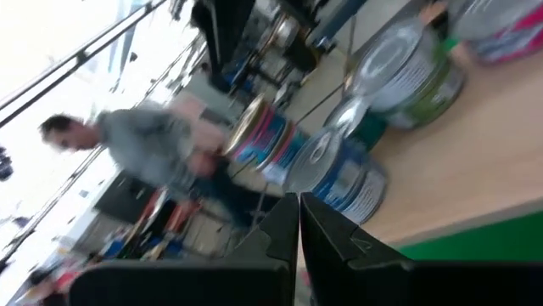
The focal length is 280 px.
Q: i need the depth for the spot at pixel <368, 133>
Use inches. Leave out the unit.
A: 11.9
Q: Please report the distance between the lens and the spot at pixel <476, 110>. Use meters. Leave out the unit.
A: 0.218
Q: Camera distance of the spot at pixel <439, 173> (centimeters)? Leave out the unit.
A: 21.5
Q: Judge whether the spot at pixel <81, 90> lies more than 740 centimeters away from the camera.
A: No
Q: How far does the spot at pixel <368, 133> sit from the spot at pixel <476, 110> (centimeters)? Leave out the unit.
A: 10.3
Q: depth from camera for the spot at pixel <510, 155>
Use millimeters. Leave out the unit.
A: 177
